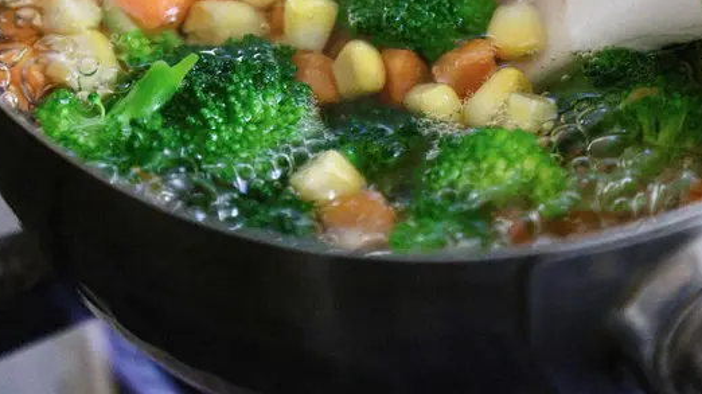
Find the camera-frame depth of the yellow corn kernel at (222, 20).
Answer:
roughly 27.3 centimeters
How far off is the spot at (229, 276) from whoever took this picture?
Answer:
roughly 20.6 centimeters
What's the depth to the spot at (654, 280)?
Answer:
roughly 20.3 centimeters
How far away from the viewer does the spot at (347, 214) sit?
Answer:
roughly 24.5 centimeters
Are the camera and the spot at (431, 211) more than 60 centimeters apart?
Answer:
nope
